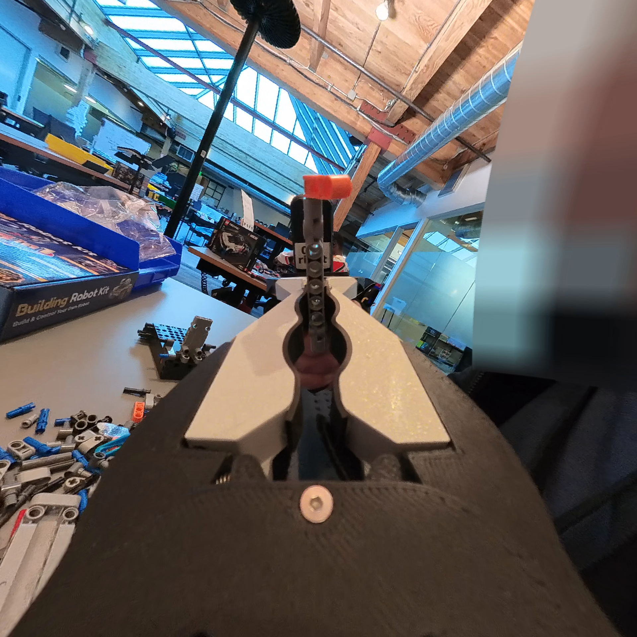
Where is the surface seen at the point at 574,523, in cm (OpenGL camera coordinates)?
(17.6, -14.1, -18.4)

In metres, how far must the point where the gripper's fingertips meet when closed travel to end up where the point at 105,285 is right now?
0.374

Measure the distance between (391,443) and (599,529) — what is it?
22.9cm

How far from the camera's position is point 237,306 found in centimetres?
184.3

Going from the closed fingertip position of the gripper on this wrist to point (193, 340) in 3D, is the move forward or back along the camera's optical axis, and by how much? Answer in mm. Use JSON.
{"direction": "forward", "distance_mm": 186}

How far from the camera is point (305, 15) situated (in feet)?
10.352

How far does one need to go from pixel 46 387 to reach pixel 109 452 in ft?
0.329

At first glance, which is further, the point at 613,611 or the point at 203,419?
the point at 613,611

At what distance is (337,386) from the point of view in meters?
0.077

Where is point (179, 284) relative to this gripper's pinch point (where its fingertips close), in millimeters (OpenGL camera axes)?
(-360, 74, -542)

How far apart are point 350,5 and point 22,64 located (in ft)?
19.671

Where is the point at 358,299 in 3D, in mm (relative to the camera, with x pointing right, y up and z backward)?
(369, 178, -2446)

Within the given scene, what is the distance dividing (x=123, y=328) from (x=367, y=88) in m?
4.606

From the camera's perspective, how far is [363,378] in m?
0.080

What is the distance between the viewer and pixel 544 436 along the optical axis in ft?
0.770

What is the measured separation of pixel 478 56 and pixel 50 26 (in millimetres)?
7131

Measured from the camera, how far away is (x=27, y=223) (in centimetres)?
41.3

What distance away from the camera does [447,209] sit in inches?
143.72

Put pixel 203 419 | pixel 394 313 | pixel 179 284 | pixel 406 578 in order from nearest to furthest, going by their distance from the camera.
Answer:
pixel 406 578 < pixel 203 419 < pixel 179 284 < pixel 394 313

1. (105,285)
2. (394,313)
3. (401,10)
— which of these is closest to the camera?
(105,285)

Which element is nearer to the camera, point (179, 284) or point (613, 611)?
point (613, 611)

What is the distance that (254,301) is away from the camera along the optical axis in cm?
264.3

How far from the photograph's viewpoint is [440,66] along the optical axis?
2.866 metres

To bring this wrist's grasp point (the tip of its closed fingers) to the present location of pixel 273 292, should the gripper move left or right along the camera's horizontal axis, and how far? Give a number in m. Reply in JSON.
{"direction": "left", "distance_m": 0.039}

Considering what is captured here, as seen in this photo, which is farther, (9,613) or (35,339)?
(35,339)

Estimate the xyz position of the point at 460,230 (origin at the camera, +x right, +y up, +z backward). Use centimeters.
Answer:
(204.6, 126.5, -383.8)

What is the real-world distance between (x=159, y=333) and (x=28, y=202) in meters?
0.299
